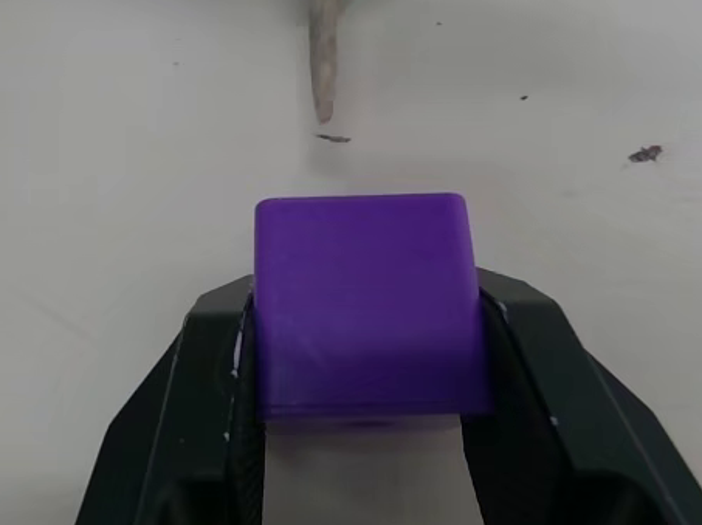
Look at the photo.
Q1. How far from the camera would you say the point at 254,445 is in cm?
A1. About 7.1 centimetres.

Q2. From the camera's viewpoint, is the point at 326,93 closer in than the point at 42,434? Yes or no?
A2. No.

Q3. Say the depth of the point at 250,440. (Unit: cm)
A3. About 6.9 centimetres.

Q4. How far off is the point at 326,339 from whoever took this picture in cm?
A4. About 7.4 centimetres.

